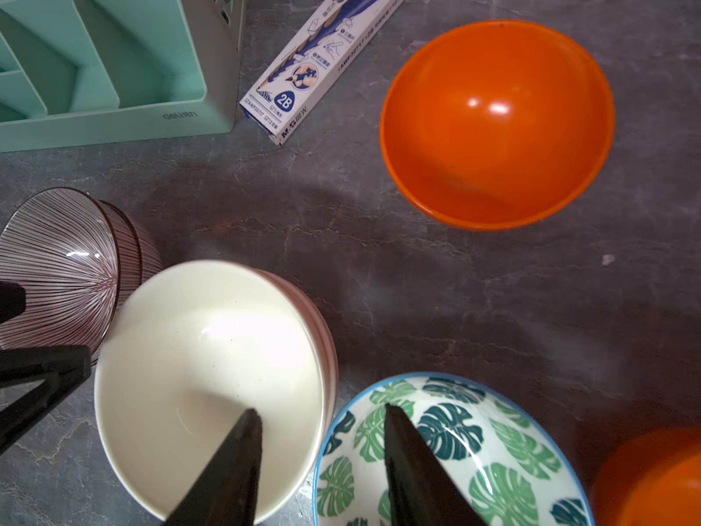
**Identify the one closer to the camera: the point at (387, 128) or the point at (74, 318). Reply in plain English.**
The point at (387, 128) is nearer the lens.

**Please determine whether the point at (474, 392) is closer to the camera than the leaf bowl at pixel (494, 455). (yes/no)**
yes

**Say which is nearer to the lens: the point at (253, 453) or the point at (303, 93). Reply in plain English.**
Pretty sure it's the point at (253, 453).

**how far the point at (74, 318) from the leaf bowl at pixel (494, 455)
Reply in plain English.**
About 299 millimetres.

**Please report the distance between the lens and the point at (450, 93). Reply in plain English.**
Maybe 198 millimetres.

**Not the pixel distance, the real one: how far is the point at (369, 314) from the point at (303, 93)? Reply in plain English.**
They're about 168 millimetres apart.

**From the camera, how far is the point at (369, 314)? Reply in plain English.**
Around 214 millimetres.

